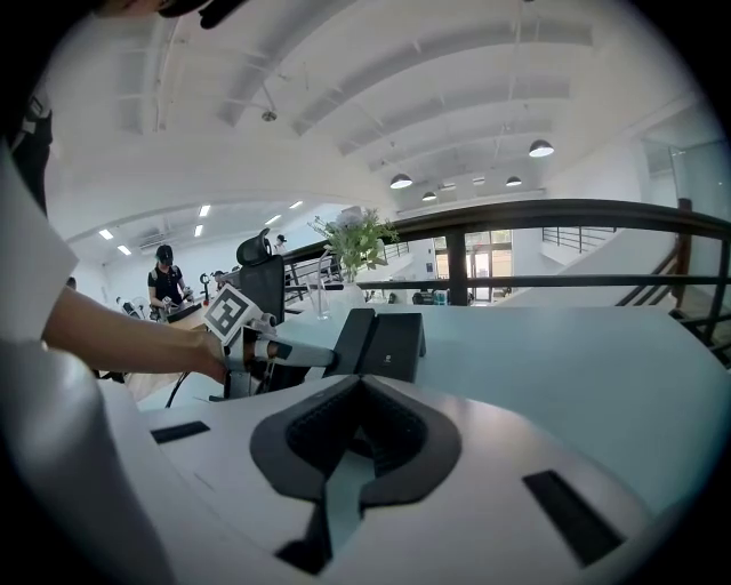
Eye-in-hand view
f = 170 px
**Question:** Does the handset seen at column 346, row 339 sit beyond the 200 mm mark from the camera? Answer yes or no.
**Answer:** yes

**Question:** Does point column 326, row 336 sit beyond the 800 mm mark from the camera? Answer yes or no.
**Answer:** no

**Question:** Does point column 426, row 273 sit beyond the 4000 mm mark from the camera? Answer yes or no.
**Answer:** yes

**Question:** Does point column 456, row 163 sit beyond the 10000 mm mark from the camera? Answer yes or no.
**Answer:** no

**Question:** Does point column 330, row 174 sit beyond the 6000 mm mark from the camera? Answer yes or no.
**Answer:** no

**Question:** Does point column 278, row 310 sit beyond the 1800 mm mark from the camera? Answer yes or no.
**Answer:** no

